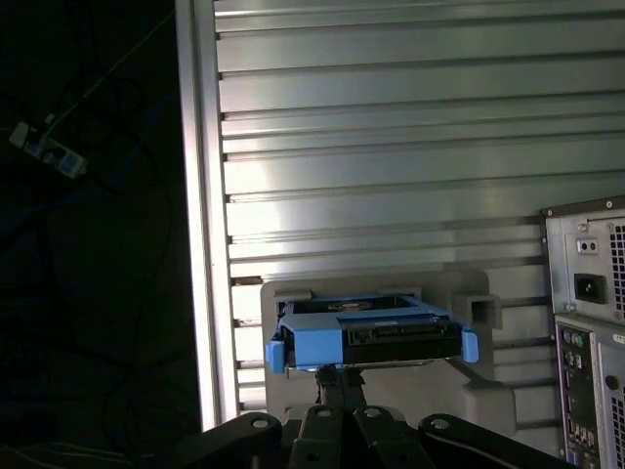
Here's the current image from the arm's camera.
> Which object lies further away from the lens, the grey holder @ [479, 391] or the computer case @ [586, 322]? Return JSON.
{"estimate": "computer case"}
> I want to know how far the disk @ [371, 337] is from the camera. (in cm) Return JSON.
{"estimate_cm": 21.6}
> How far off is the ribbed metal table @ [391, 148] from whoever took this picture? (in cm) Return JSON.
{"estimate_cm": 37.5}
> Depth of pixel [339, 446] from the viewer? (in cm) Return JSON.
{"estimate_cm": 9.5}
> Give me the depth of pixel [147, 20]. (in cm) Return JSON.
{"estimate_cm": 119.5}
